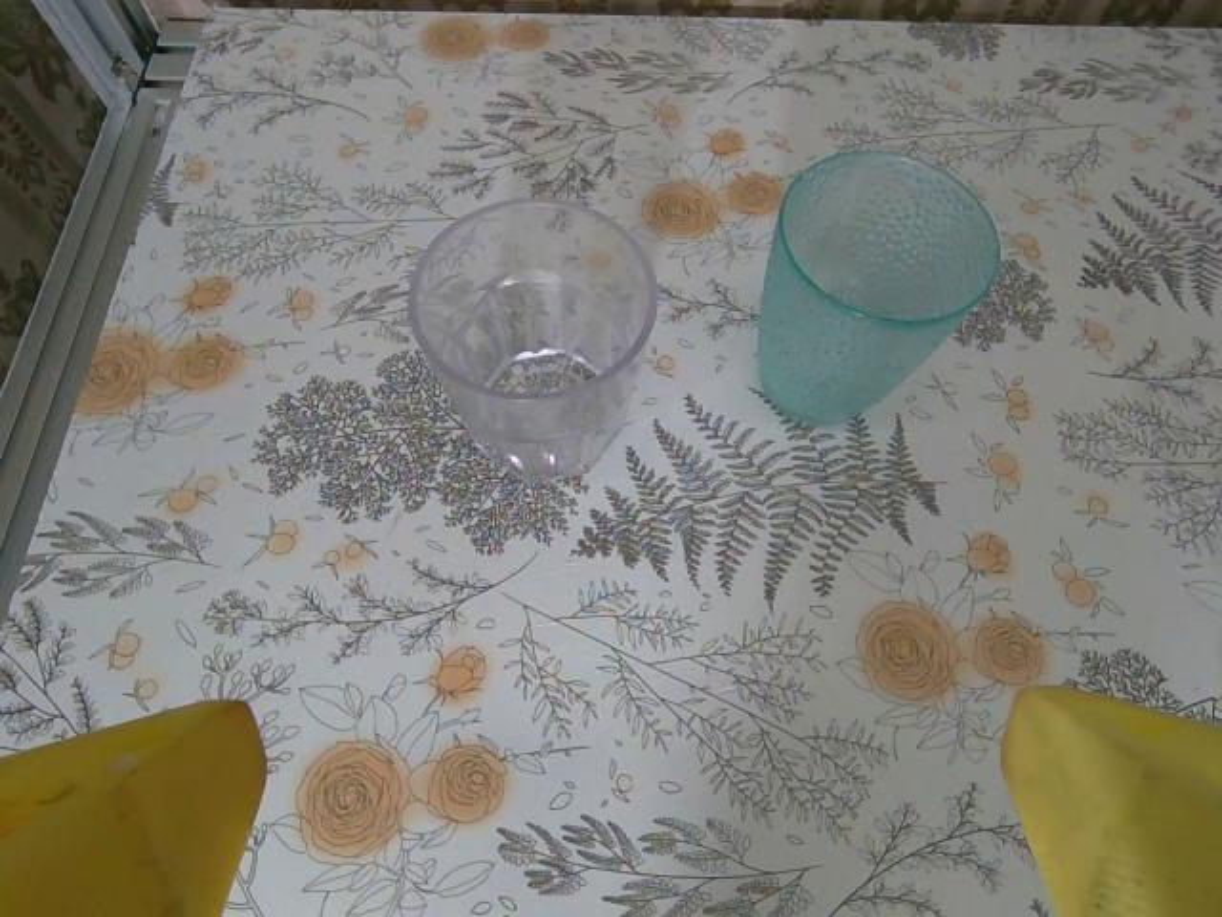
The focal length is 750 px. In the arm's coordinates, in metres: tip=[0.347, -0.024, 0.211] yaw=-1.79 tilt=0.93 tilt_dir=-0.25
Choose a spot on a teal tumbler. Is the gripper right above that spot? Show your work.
Teal tumbler: at (869, 287)
Going straight down, the gripper lands at: (606, 806)
Gap right in the image: about 0.111 m
Gap up in the image: about 0.197 m
Image right, in the arm's axes = (cos(yaw), sin(yaw)) = (cos(-1.79), sin(-1.79)) = (-0.217, -0.976)
Image up, in the arm's axes = (-sin(yaw), cos(yaw)) = (0.976, -0.217)
Move = gap right * image right + gap up * image up = 0.111 * (-0.217, -0.976) + 0.197 * (0.976, -0.217) = (0.168, -0.151) m
Target = tip + move = (0.347, -0.024) + (0.168, -0.151) = (0.515, -0.175) m
Distance to move = sqrt(0.168^2 + (-0.151)^2) = 0.226 m
Lined up (within 0.02 m)? 0.226 >= 0.02, so no
